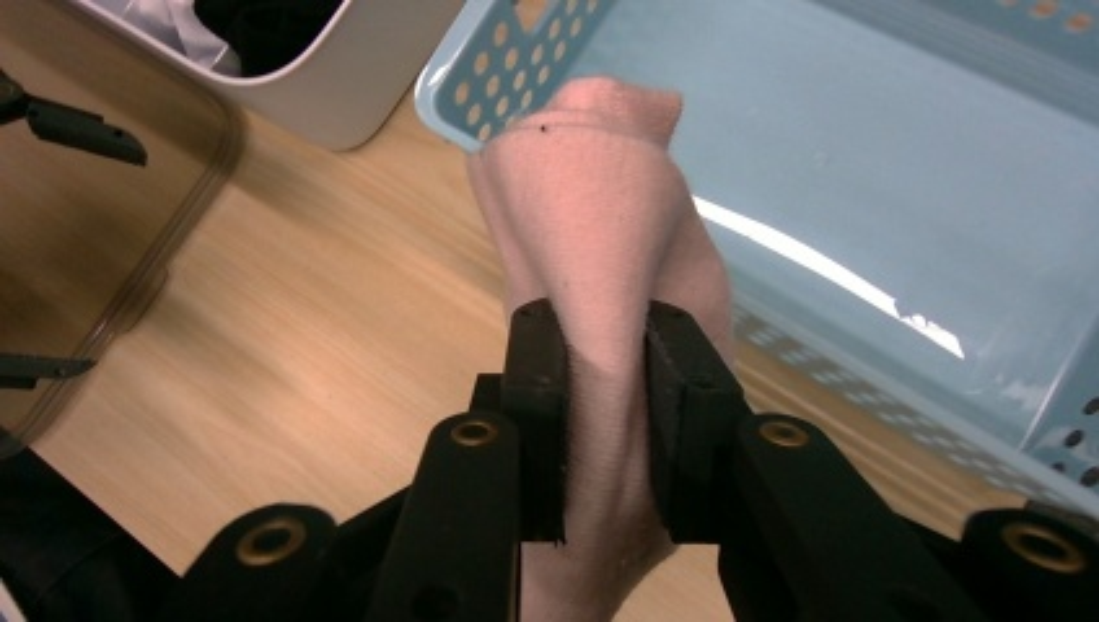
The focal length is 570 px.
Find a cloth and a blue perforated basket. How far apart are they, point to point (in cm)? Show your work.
Cloth: pixel (605, 247), depth ≈ 9.4 cm
Blue perforated basket: pixel (887, 143), depth ≈ 26.9 cm
Offset across the image ≈ 16.8 cm
Depth offset = 26.9 − 9.4 = 17.5 cm
Distance = √(offset across the image² + depth offset²) = √(16.8² + 17.5²) = 24.3 cm
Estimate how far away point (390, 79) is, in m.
0.29
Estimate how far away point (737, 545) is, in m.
0.07
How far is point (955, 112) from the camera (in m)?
0.27
